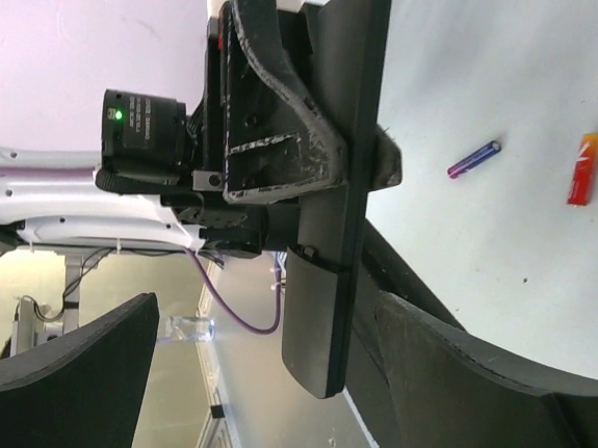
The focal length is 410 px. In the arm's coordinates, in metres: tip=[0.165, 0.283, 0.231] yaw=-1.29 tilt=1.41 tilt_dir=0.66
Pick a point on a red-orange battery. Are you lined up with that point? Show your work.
Red-orange battery: at (575, 198)
Spot straight below the gripper: (316, 301)
Error right in the picture ≈ 0.005 m
Error up in the picture ≈ 0.072 m
Picture right, in the arm's axes = (cos(yaw), sin(yaw)) = (cos(-1.29), sin(-1.29)) = (0.277, -0.961)
Picture up, in the arm's axes = (-sin(yaw), cos(yaw)) = (0.961, 0.277)
Move = error right · picture right + error up · picture up = 0.005 · (0.277, -0.961) + 0.072 · (0.961, 0.277) = (0.071, 0.015) m
New position = tip + move = (0.165, 0.283) + (0.071, 0.015) = (0.236, 0.298) m
Distance to move = √(0.071² + 0.015²) = 0.073 m
Lined up (within 0.02 m)? 0.073 ≥ 0.02, so no
